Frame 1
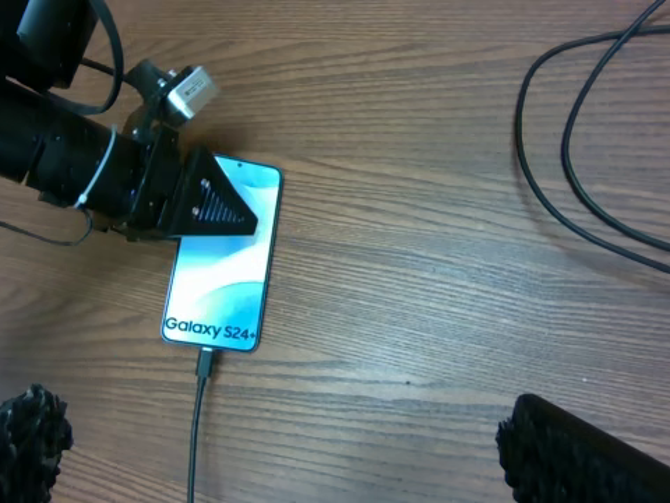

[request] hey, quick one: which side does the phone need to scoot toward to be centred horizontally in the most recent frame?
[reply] right
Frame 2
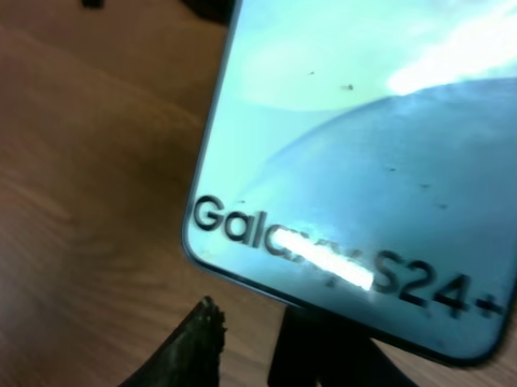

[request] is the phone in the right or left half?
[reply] right
